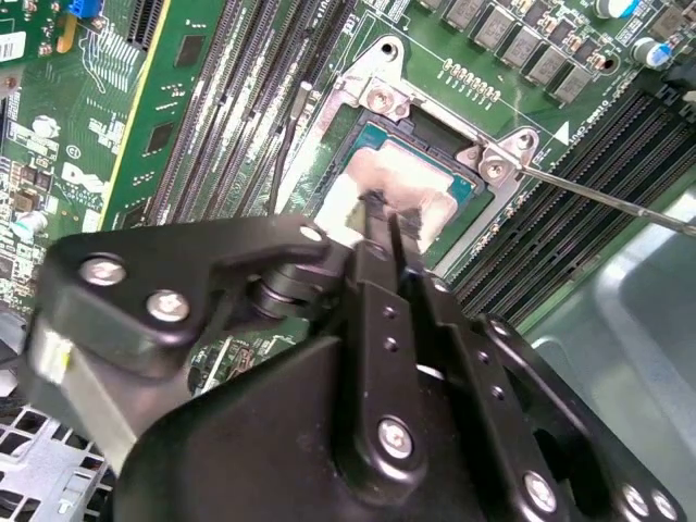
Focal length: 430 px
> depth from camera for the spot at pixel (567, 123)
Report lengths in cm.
around 14.5 centimetres
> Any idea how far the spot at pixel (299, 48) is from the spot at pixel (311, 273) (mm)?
around 75 millimetres
